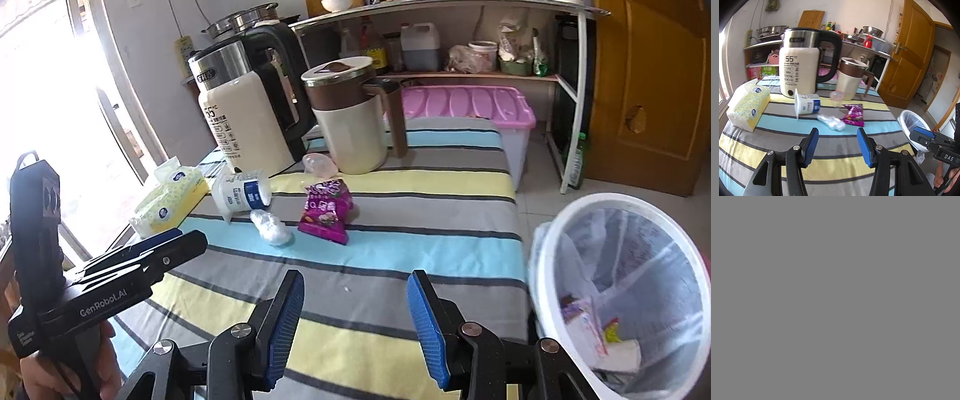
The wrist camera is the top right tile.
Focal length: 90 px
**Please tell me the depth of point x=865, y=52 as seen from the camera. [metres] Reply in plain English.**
From the lens, point x=865, y=52 is about 0.967 m away.

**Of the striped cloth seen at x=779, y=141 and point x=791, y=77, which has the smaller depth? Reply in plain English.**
Looking at the striped cloth seen at x=779, y=141 and point x=791, y=77, what sits nearer the lens is the striped cloth seen at x=779, y=141.

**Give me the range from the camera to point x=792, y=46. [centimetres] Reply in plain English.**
Seen from the camera, point x=792, y=46 lies at a depth of 19.2 cm.

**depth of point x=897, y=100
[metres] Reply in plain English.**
Point x=897, y=100 appears at a camera distance of 1.323 m.

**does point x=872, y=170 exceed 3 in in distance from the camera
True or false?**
true

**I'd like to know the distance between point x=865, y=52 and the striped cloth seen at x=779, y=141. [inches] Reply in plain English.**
A string stretched from point x=865, y=52 to the striped cloth seen at x=779, y=141 would measure 46.6 in.

